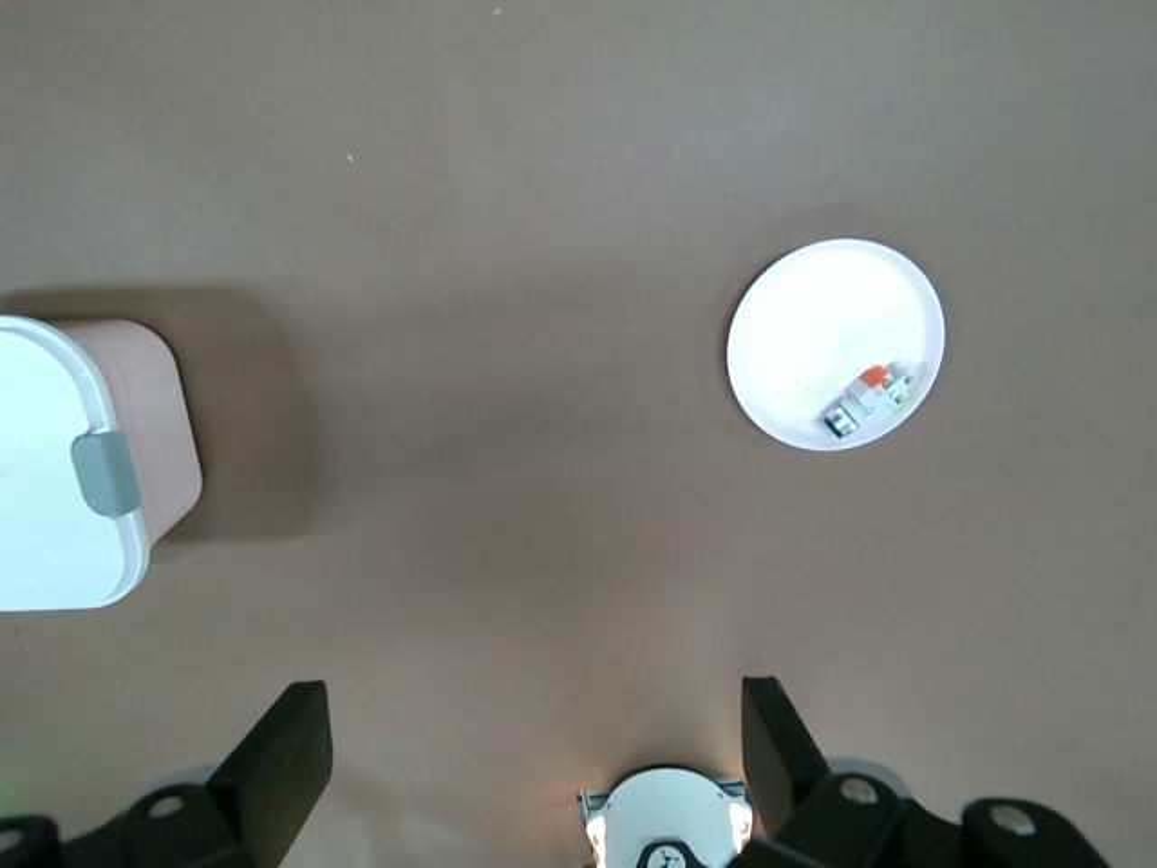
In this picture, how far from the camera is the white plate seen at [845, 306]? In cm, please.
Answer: 60.4 cm or so.
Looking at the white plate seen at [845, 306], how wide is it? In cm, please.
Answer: About 18.4 cm, judging by the image.
